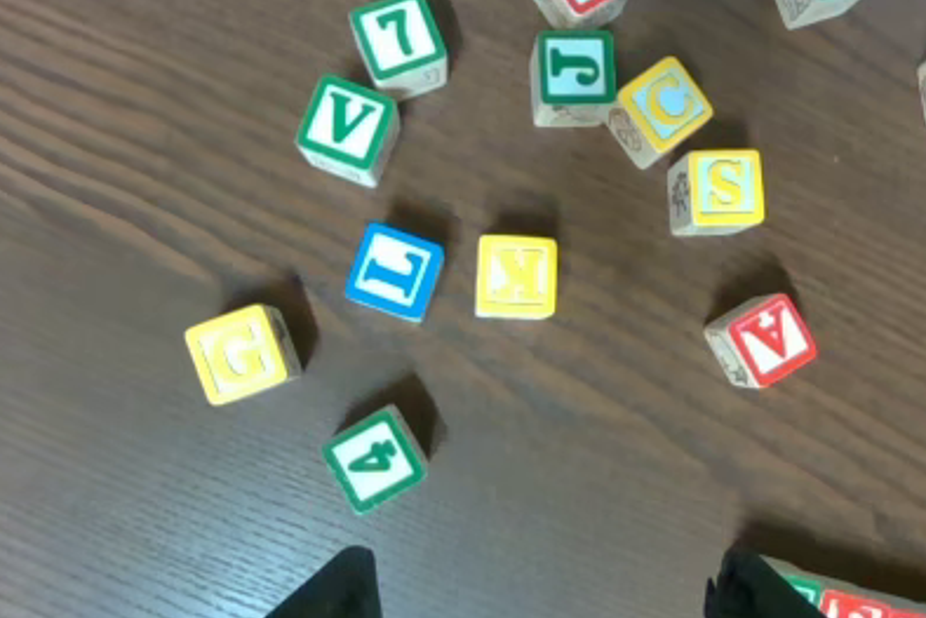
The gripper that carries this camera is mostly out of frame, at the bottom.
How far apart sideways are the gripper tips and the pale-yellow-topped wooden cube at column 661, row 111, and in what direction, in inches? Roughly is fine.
2 right
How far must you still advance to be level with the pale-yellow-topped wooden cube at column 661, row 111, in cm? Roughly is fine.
24
